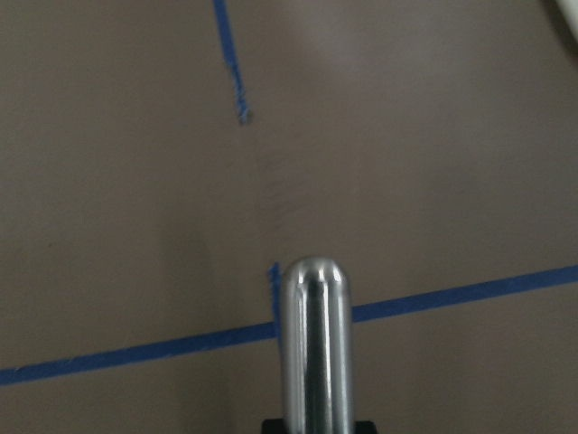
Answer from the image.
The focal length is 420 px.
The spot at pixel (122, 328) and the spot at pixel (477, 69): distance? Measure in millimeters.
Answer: 306 mm
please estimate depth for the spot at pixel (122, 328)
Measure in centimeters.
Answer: 26.4 cm
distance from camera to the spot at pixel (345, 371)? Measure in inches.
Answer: 5.2 in
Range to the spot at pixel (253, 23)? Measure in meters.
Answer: 0.329 m
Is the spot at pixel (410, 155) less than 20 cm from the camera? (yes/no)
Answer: no
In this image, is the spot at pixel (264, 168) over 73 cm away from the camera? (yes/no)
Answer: no
